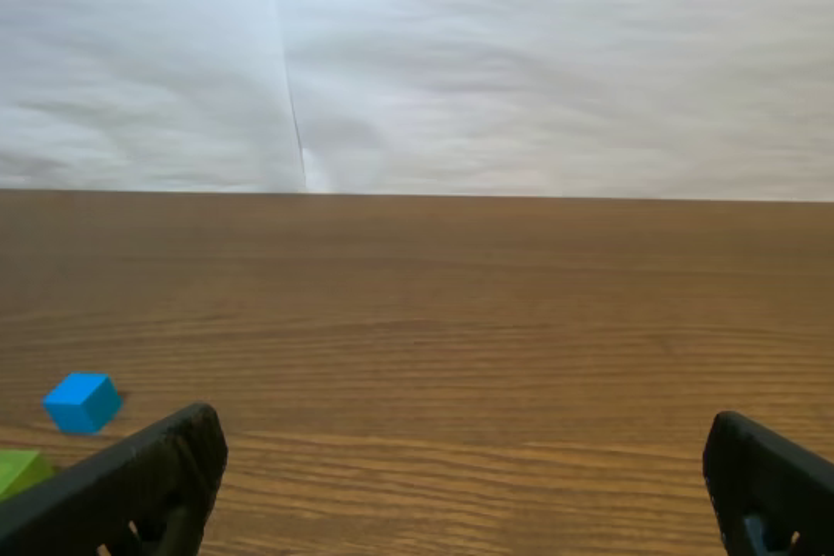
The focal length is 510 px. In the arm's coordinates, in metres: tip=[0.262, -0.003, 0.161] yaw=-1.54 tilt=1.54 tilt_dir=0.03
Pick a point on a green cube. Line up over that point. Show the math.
Green cube: pixel (2, 474)
Spot straight below the gripper: below the picture
Error right in the picture ~ -0.245 m
Error up in the picture ~ 0.105 m
Picture right, in the arm's axes = (cos(yaw), sin(yaw)) = (cos(-1.54), sin(-1.54)) = (0.031, -1.000)
Picture up, in the arm's axes = (-sin(yaw), cos(yaw)) = (1.000, 0.031)
Move = error right * picture right + error up * picture up = -0.245 * (0.031, -1.000) + 0.105 * (1.000, 0.031) = (0.097, 0.248) m
New position = tip + move = (0.262, -0.003) + (0.097, 0.248) = (0.359, 0.245) m
Distance to move = sqrt(0.097**2 + 0.248**2) = 0.266 m
Lined up before the move (within 0.02 m)? 0.266 >= 0.02, so no
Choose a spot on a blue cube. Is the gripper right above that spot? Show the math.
Blue cube: pixel (82, 403)
Spot straight below the gripper: below the picture
Error right in the picture ~ -0.238 m
Error up in the picture ~ 0.157 m
Picture right, in the arm's axes = (cos(yaw), sin(yaw)) = (cos(-1.54), sin(-1.54)) = (0.031, -1.000)
Picture up, in the arm's axes = (-sin(yaw), cos(yaw)) = (1.000, 0.031)
Move = error right * picture right + error up * picture up = -0.238 * (0.031, -1.000) + 0.157 * (1.000, 0.031) = (0.150, 0.243) m
New position = tip + move = (0.262, -0.003) + (0.150, 0.243) = (0.412, 0.240) m
Distance to move = sqrt(0.150**2 + 0.243**2) = 0.286 m
Lined up (within 0.02 m)? 0.286 >= 0.02, so no
